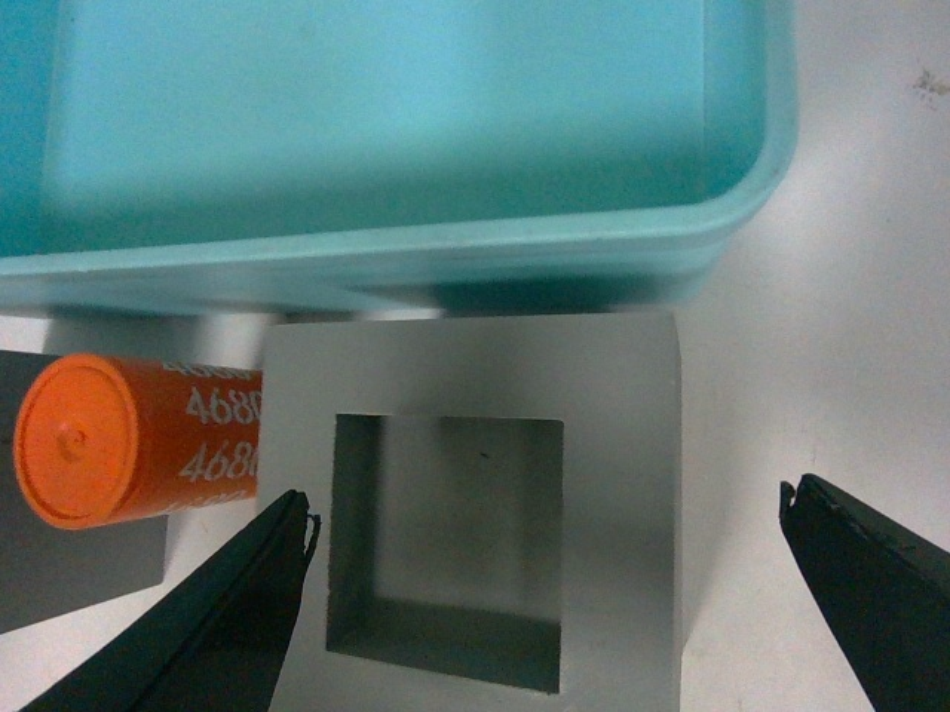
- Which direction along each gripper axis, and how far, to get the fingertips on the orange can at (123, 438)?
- 9.8 centimeters left; 2.2 centimeters down; 4.4 centimeters forward
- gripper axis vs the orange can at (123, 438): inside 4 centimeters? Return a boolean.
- False
